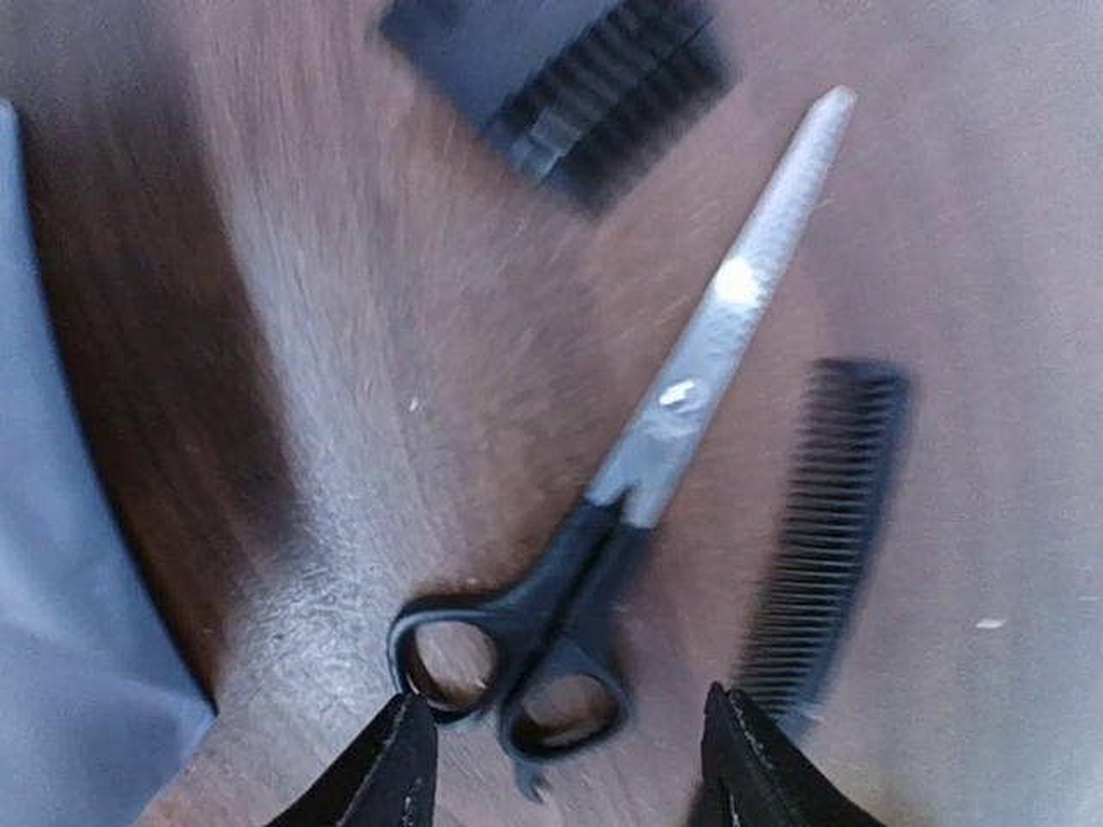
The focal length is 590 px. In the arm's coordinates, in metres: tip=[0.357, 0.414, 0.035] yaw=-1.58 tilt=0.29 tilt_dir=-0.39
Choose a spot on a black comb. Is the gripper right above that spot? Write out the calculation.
Black comb: pixel (855, 421)
Going straight down, the gripper lands at: (560, 677)
Error right in the image ~ 0.061 m
Error up in the image ~ 0.049 m
Image right, in the arm's axes = (cos(yaw), sin(yaw)) = (cos(-1.58), sin(-1.58)) = (-0.009, -1.000)
Image up, in the arm's axes = (-sin(yaw), cos(yaw)) = (1.000, -0.009)
Move = error right * image right + error up * image up = 0.061 * (-0.009, -1.000) + 0.049 * (1.000, -0.009) = (0.048, -0.061) m
Goal = tip + move = (0.357, 0.414) + (0.048, -0.061) = (0.405, 0.353) m
Distance to move = sqrt(0.048**2 + (-0.061)**2) = 0.078 m
Lined up (within 0.02 m)? 0.078 >= 0.02, so no
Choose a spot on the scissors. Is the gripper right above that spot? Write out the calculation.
Scissors: pixel (548, 624)
Going straight down, the gripper lands at: (560, 677)
Error right in the image ~ -0.002 m
Error up in the image ~ 0.013 m
Image right, in the arm's axes = (cos(yaw), sin(yaw)) = (cos(-1.58), sin(-1.58)) = (-0.009, -1.000)
Image up, in the arm's axes = (-sin(yaw), cos(yaw)) = (1.000, -0.009)
Move = error right * image right + error up * image up = -0.002 * (-0.009, -1.000) + 0.013 * (1.000, -0.009) = (0.013, 0.002) m
Goal = tip + move = (0.357, 0.414) + (0.013, 0.002) = (0.370, 0.416) m
Distance to move = sqrt(0.013**2 + 0.002**2) = 0.013 m
Lined up (within 0.02 m)? 0.013 < 0.02, so yes
